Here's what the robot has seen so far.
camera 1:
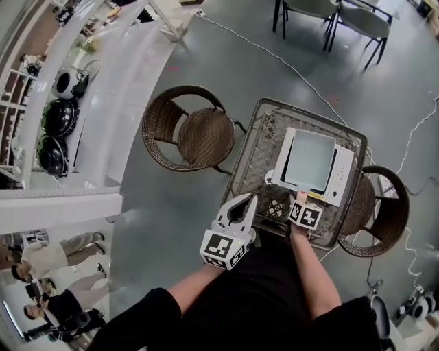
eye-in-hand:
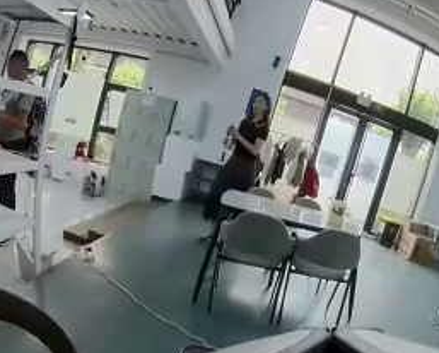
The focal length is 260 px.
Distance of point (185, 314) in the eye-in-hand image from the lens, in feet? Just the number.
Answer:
5.3
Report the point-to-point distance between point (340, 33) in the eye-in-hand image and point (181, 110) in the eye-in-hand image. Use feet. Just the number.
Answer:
10.7
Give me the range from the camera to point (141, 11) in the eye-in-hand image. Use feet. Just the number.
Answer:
12.7
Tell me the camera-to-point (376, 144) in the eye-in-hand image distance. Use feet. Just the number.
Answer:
14.1
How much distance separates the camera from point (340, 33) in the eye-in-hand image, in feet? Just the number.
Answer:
14.2
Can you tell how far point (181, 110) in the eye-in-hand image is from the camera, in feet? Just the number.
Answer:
15.2
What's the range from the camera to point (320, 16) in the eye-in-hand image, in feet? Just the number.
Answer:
14.4
